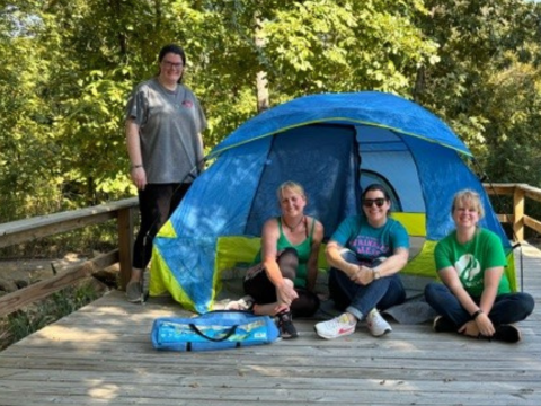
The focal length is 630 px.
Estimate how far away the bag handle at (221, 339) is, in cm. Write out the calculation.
Endpoints: (188, 325), (237, 327)
Actual size: about 24.5 cm
Size in pixels = sqrt((237 - 188)^2 + (327 - 325)^2) = 49 px
Distance = focal length * actual size / size in pixels = 630 * 24.5 / 49 = 315.0 cm
